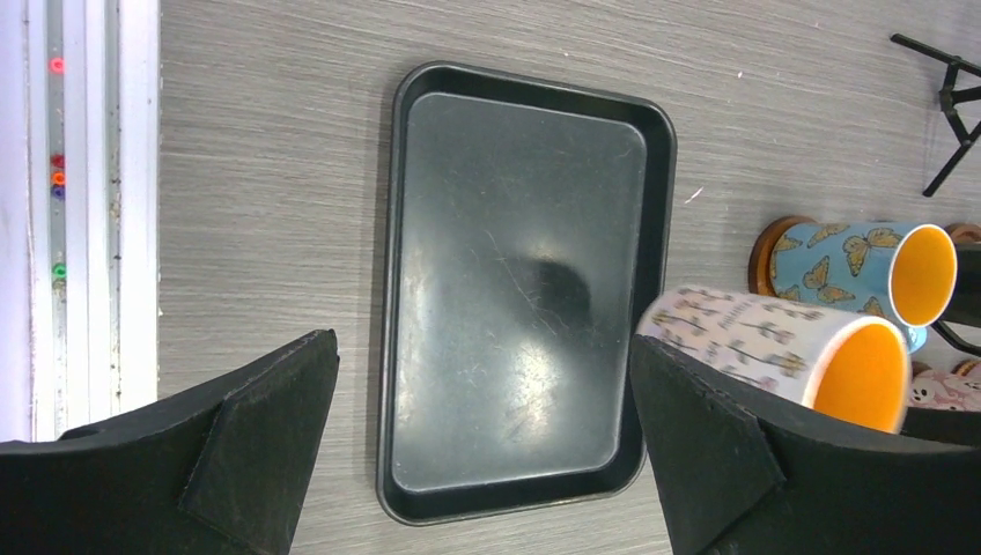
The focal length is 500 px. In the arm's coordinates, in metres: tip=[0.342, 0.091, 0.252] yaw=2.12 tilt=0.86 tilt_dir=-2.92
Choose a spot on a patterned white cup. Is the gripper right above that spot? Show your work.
Patterned white cup: pixel (823, 355)
Going straight down, the gripper lands at: (375, 283)
Offset right in the image ~ 0.170 m
Offset up in the image ~ -0.022 m
Image right, in the arm's axes = (cos(yaw), sin(yaw)) = (cos(2.12), sin(2.12)) = (-0.522, 0.853)
Image up, in the arm's axes = (-sin(yaw), cos(yaw)) = (-0.853, -0.522)
Move = offset right * image right + offset up * image up = 0.170 * (-0.522, 0.853) + (-0.022) * (-0.853, -0.522) = (-0.070, 0.156) m
Target = tip + move = (0.342, 0.091) + (-0.070, 0.156) = (0.272, 0.247) m
Distance to move = sqrt((-0.070)**2 + 0.156**2) = 0.171 m
Lined up (within 0.02 m)? 0.171 >= 0.02, so no
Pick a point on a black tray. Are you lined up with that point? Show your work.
Black tray: pixel (532, 161)
Going straight down, the gripper lands at: (375, 283)
Offset right in the image ~ 0.125 m
Offset up in the image ~ 0.096 m
Image right, in the arm's axes = (cos(yaw), sin(yaw)) = (cos(2.12), sin(2.12)) = (-0.522, 0.853)
Image up, in the arm's axes = (-sin(yaw), cos(yaw)) = (-0.853, -0.522)
Move = offset right * image right + offset up * image up = 0.125 * (-0.522, 0.853) + 0.096 * (-0.853, -0.522) = (-0.147, 0.057) m
Target = tip + move = (0.342, 0.091) + (-0.147, 0.057) = (0.195, 0.148) m
Distance to move = sqrt((-0.147)**2 + 0.057**2) = 0.158 m
Lined up (within 0.02 m)? 0.158 >= 0.02, so no
